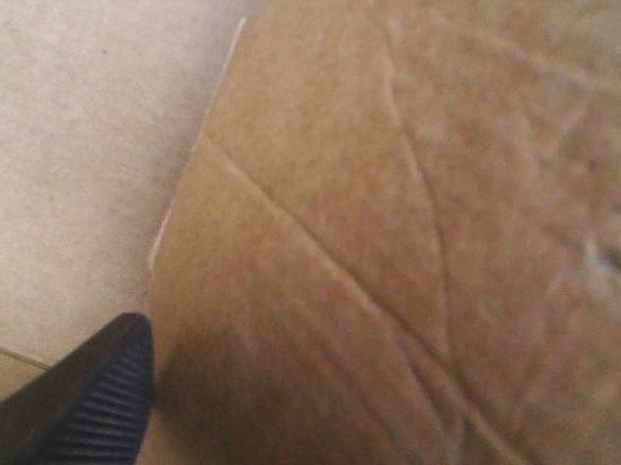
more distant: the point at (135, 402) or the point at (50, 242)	the point at (50, 242)
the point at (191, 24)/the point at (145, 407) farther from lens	the point at (191, 24)
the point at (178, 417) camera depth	11.1 cm
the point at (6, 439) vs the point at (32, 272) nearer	the point at (6, 439)
